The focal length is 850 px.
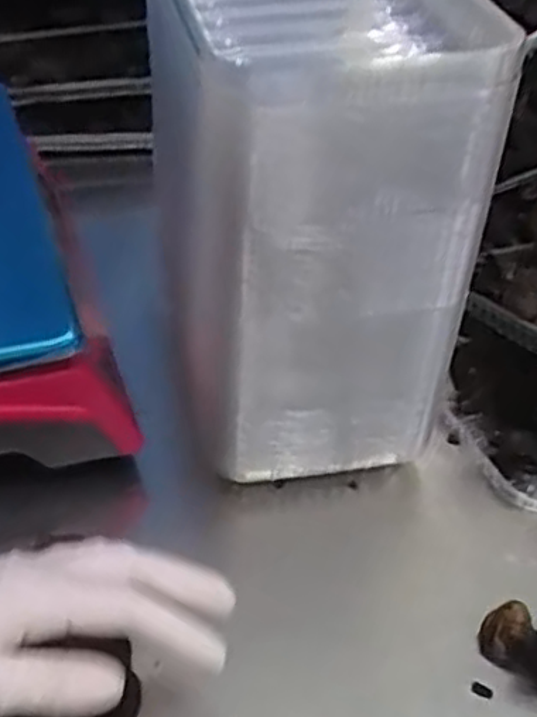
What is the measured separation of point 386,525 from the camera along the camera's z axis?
47.3cm

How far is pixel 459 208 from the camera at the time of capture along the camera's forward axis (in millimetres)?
376

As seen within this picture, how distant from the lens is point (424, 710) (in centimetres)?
38.0

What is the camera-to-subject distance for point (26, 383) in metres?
0.412

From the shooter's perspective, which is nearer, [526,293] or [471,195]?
[471,195]

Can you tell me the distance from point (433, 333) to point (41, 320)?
7.44 inches

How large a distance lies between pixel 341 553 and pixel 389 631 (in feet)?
0.176

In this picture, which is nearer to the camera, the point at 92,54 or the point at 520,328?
the point at 520,328

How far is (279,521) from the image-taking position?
1.548 ft

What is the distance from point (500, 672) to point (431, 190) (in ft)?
0.735

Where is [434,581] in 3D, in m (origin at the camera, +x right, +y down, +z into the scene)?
(0.086, 0.116, 0.441)

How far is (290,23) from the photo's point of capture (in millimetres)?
409

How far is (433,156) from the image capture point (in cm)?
35.4

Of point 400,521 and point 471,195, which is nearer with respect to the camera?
point 471,195

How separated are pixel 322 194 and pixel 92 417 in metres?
0.168

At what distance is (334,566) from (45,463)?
164mm

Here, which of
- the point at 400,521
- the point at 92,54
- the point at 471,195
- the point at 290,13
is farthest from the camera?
the point at 92,54

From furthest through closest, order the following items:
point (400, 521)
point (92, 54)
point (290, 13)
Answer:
point (92, 54) > point (400, 521) > point (290, 13)

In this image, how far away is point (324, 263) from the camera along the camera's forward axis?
1.238 feet

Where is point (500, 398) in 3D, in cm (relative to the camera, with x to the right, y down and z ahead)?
(13.9, 2.4, 51.8)

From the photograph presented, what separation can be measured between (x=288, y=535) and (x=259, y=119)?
9.03 inches

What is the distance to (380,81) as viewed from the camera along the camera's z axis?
337 mm

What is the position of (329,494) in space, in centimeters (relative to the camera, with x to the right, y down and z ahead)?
(3.5, 7.8, 48.5)
